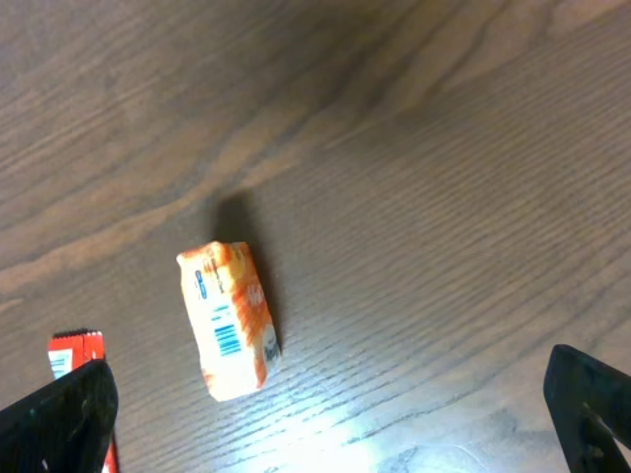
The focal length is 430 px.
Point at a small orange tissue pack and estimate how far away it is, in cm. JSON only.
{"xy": [229, 315], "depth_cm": 20.5}
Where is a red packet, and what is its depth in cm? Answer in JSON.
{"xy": [75, 347], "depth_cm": 26.6}
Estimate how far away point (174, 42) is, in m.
0.266
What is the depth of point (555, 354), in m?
0.093
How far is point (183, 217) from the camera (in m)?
0.263
